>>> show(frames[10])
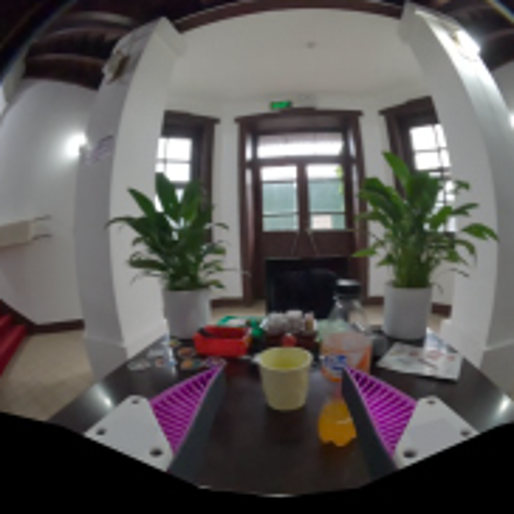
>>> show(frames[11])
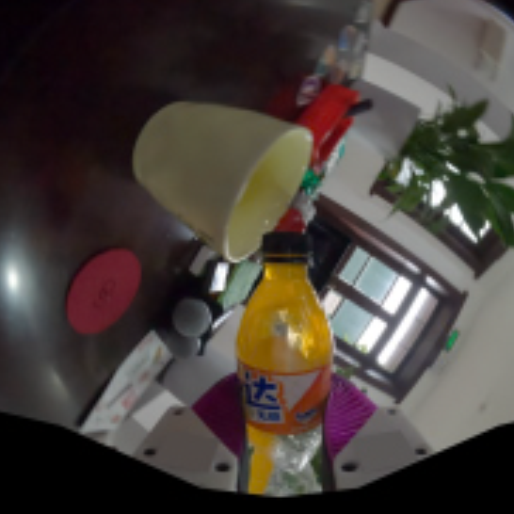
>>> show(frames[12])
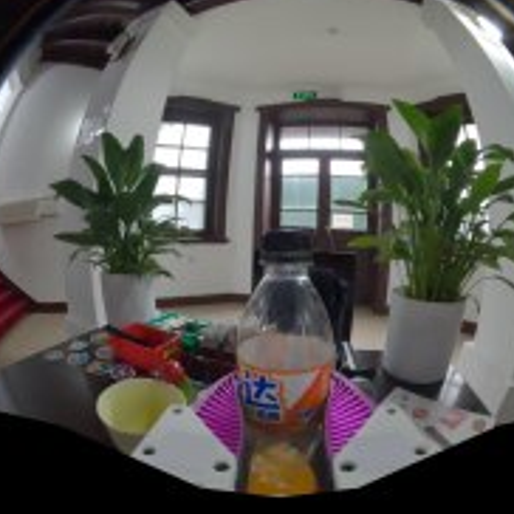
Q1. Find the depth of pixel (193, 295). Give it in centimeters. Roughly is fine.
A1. 336 centimeters.

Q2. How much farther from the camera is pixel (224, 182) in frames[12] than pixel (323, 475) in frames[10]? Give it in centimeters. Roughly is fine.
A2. 317 centimeters.

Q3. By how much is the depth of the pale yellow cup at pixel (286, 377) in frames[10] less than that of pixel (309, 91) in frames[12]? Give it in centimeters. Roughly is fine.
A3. 256 centimeters.

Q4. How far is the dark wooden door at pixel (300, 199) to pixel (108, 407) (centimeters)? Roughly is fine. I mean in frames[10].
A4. 369 centimeters.

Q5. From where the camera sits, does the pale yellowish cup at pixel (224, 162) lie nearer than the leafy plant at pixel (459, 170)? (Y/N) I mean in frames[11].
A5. Y.

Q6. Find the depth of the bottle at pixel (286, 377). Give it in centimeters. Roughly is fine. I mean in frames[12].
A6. 10 centimeters.

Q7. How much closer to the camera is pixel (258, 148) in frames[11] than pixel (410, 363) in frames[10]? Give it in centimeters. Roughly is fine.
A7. 37 centimeters.

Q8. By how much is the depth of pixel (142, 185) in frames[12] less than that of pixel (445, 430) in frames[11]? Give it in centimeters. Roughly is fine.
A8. 106 centimeters.

